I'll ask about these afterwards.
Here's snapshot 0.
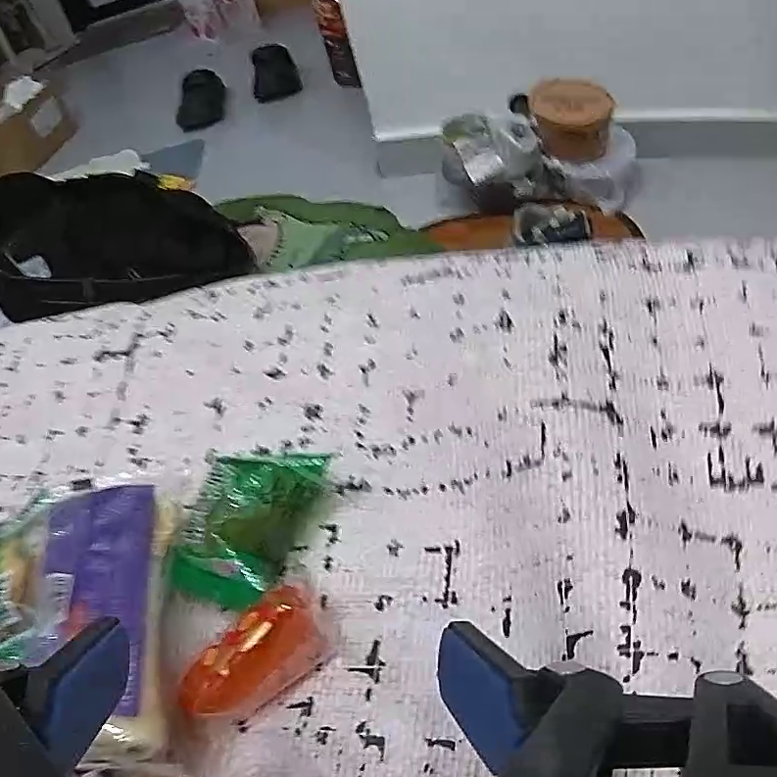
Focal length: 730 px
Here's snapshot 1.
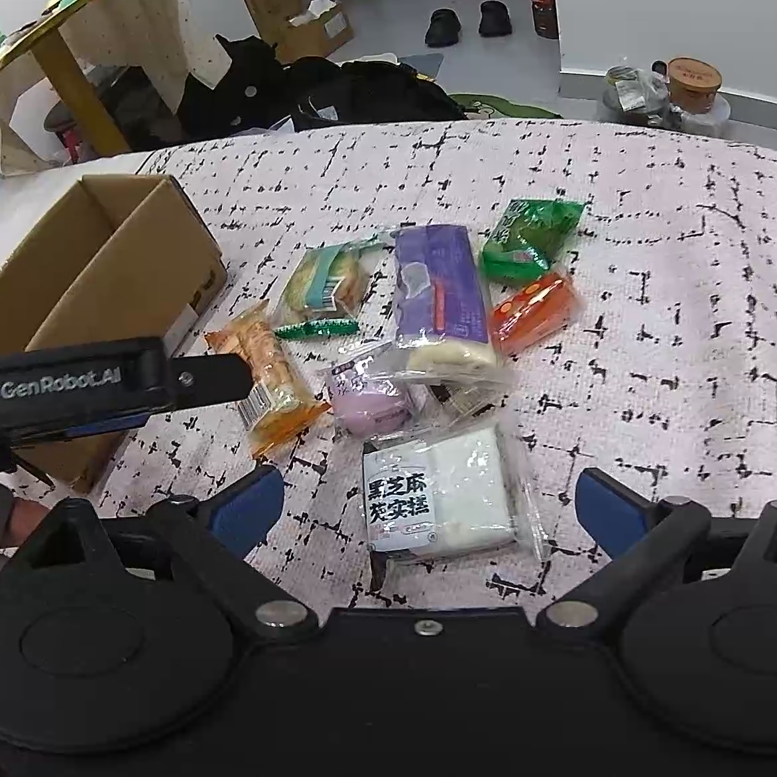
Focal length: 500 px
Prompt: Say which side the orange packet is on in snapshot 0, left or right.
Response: left

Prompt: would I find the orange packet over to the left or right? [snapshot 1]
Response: right

